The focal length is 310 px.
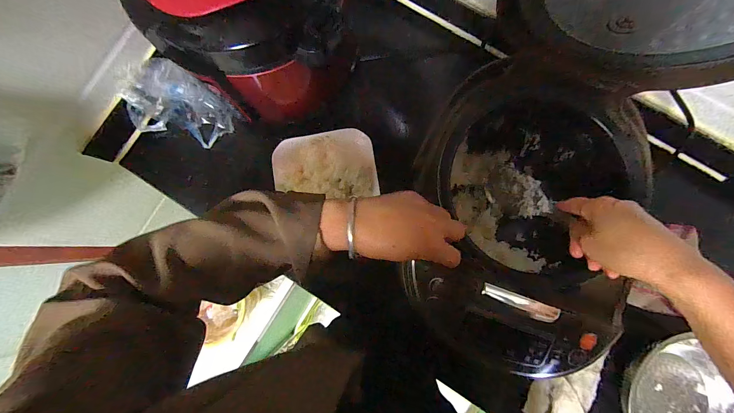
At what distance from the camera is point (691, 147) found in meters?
0.56

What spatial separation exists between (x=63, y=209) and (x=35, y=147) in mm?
115

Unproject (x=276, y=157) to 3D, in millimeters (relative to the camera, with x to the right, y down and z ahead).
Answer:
(-158, -85, 544)

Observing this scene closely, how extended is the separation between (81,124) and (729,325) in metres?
0.81

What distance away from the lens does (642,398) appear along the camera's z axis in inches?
20.32

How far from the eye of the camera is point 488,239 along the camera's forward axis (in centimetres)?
45.6

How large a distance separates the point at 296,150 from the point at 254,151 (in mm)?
108

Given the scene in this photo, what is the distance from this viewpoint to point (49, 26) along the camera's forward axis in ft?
1.43

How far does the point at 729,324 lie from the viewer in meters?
0.21

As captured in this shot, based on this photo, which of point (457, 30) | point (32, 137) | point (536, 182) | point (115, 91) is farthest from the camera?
point (457, 30)

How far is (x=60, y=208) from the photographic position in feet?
1.68

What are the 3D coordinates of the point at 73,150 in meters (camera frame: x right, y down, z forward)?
(-0.482, -0.092, 0.512)

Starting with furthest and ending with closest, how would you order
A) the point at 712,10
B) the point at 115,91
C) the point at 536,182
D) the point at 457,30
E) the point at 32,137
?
the point at 457,30 → the point at 115,91 → the point at 32,137 → the point at 536,182 → the point at 712,10

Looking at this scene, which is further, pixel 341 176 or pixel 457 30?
pixel 457 30

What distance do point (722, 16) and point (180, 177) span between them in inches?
29.59

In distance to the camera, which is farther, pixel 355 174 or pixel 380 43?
pixel 380 43

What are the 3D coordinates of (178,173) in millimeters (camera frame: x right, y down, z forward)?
(-365, -64, 603)

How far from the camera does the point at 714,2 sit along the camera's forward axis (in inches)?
9.95

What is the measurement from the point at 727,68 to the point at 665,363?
484mm

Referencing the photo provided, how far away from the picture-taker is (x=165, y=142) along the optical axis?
60.3cm

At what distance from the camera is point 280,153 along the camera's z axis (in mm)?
545

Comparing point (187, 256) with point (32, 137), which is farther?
point (32, 137)

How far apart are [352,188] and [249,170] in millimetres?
220
